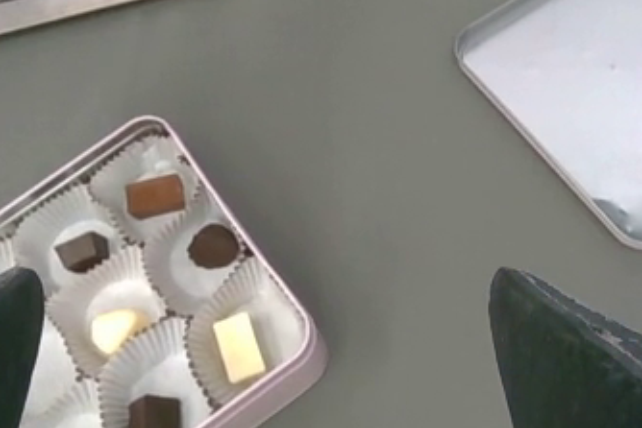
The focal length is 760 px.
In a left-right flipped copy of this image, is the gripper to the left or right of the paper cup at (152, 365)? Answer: left
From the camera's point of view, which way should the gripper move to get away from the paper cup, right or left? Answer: right
